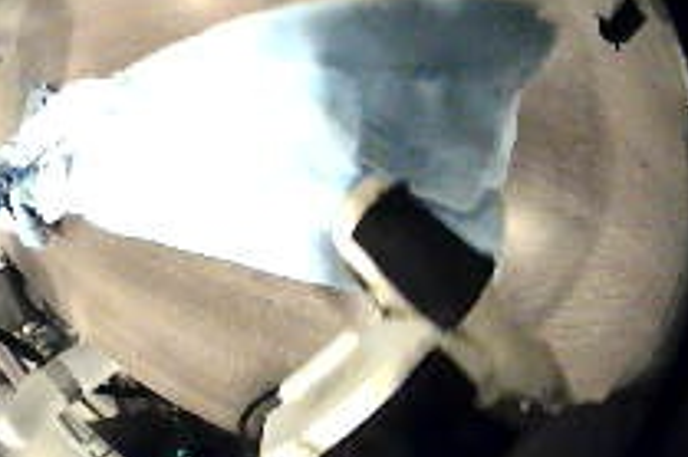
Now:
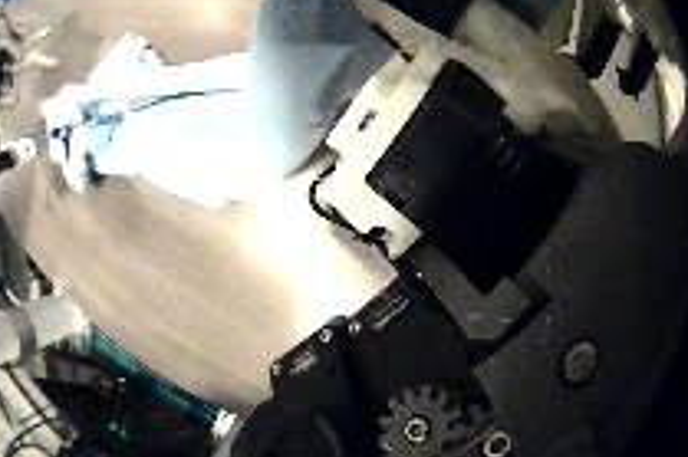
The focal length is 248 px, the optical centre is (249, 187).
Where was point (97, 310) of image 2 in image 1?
[130, 364]
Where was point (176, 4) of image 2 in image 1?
out of view
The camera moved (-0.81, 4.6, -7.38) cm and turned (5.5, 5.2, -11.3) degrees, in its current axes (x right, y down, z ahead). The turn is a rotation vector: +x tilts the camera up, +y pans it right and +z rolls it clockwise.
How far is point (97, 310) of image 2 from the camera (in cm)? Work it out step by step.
In image 1: (130, 364)
Lens distortion: too large to triangulate
Depth ≈ 30.7 cm
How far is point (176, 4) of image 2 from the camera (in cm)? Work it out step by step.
In image 1: out of view, so can't triangulate
Depth ≈ 25.9 cm
